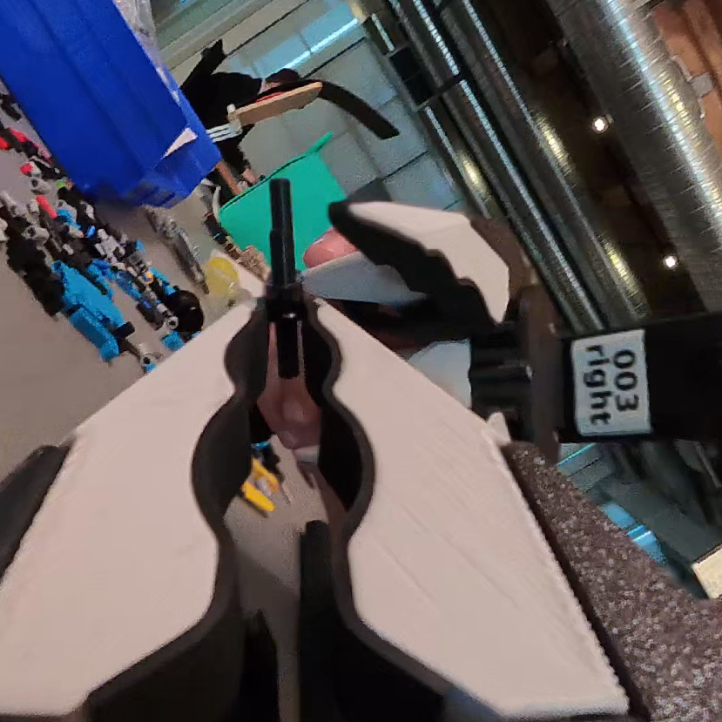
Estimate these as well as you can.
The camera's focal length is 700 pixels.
The blue bin at pixel [37, 7] or the spot at [503, 455]: which one is farther away from the camera?
The blue bin at pixel [37, 7].
From the camera's viewpoint, is the spot at [689, 143] closer in than the spot at [402, 491]? Answer yes or no.
No.
I'm wondering how far the spot at [48, 526] is from the blue bin at pixel [37, 7].
531 mm.
which one closer to camera, the spot at [121, 613] or the spot at [327, 360]?
The spot at [121, 613].
